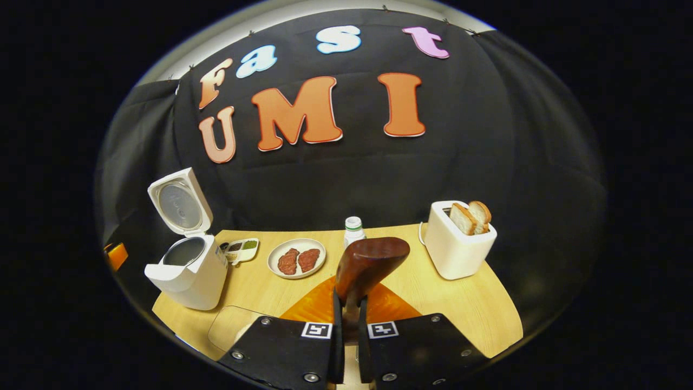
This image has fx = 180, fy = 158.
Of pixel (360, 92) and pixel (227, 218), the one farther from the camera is pixel (227, 218).
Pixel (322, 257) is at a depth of 50cm.
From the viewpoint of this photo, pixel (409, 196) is 63cm away.
